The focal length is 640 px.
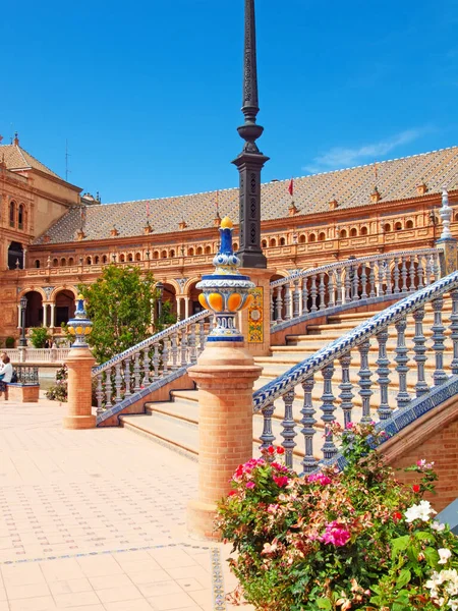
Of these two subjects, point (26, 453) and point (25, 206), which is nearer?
point (26, 453)

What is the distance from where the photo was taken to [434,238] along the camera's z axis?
39.7 meters

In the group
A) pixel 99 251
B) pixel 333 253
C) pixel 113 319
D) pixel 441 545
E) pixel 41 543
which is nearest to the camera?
pixel 441 545

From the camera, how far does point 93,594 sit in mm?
3955

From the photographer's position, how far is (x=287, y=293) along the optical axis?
12453mm

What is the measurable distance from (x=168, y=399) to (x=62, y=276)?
4732 centimetres

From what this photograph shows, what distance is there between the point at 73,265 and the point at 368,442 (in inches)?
2246

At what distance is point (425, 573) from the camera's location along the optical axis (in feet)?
8.46

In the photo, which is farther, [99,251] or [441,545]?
[99,251]

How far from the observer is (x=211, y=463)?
5070 millimetres

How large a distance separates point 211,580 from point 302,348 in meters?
6.42

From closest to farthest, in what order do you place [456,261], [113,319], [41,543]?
[41,543]
[456,261]
[113,319]

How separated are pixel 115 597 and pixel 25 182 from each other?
214ft

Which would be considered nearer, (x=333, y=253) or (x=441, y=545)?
(x=441, y=545)

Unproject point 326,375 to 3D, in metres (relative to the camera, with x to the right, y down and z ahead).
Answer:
(0.80, 0.57, 5.29)

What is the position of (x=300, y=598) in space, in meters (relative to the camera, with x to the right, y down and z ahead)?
(0.33, 1.34, 2.94)

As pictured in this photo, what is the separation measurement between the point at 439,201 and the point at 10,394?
32.3 meters

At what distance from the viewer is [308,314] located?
1191cm

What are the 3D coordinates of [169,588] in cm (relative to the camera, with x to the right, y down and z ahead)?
(-37, 177, 404)

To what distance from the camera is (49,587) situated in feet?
13.4

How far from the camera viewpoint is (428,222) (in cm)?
4209

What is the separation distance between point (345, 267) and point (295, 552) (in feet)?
33.5

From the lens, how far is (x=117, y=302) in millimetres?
18562
